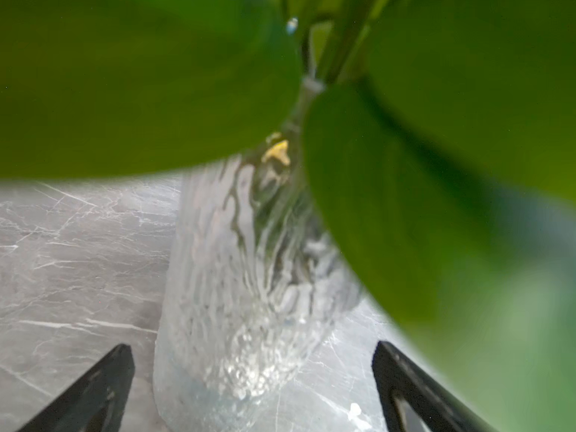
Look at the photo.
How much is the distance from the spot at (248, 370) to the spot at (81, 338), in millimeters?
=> They're about 144mm apart.
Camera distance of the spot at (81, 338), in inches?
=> That's 6in.
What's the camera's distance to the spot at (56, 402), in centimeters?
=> Roughly 6cm.
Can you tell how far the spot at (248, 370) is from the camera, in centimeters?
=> 10cm or so.
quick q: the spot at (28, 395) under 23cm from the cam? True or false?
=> true
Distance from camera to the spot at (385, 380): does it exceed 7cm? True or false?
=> true
